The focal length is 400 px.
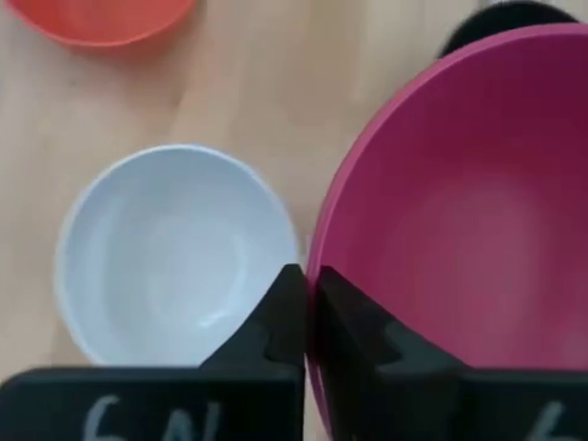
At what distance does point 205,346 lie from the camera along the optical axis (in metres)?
0.280

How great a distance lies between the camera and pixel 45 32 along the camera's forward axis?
24.9 cm

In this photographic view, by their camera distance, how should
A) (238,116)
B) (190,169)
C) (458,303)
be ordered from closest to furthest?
(458,303) < (190,169) < (238,116)

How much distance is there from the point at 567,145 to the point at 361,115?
0.226 meters

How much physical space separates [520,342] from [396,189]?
7.7 centimetres

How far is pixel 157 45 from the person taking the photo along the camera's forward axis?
1.070ft

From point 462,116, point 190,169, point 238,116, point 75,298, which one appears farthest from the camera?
point 238,116

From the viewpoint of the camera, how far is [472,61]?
10.8cm

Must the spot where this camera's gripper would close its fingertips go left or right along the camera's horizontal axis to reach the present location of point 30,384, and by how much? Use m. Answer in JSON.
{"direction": "left", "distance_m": 0.025}

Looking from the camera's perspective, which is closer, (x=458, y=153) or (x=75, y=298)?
(x=458, y=153)

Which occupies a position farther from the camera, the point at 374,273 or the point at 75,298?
the point at 75,298

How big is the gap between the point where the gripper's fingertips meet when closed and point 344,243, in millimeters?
27

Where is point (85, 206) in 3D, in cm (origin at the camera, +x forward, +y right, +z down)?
(23.6, -13.0, -0.9)

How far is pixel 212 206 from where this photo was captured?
29.6cm

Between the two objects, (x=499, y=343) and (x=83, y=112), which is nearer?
(x=499, y=343)

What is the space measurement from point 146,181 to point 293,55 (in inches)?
6.97

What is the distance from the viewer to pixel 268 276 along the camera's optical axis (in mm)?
289

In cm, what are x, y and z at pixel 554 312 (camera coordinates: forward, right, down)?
(15.5, 9.8, 3.5)

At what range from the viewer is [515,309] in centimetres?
15.5

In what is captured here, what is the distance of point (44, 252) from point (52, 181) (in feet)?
0.189

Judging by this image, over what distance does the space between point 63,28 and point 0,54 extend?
2.42 inches

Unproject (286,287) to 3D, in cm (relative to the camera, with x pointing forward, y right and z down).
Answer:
(8.9, -0.2, 1.5)

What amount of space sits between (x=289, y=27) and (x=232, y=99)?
8.4cm

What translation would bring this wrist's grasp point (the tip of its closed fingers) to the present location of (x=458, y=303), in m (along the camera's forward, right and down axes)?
(0.042, 0.058, 0.013)

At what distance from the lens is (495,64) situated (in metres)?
0.111

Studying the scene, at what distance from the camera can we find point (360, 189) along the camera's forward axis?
127 mm

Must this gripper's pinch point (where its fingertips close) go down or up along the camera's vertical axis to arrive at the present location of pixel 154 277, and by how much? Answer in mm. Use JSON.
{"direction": "down", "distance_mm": 25}
